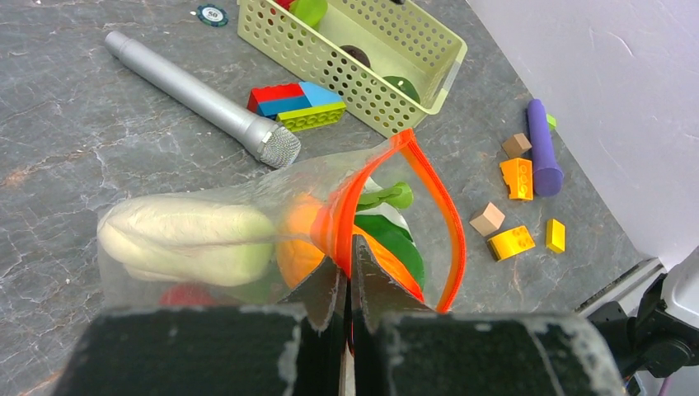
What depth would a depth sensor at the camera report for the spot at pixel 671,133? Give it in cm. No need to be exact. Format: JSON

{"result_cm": 61}

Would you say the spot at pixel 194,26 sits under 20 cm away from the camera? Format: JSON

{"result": false}

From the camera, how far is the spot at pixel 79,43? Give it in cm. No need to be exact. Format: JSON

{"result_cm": 38}

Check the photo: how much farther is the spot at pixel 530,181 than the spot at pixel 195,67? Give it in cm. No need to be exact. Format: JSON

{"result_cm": 13}

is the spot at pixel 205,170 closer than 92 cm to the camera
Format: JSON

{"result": true}

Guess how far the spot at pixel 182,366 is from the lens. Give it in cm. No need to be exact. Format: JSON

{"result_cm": 3}

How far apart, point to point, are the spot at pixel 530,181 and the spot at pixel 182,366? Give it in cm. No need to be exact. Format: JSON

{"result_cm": 61}

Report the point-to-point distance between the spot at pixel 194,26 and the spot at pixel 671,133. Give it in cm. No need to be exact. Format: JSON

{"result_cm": 78}

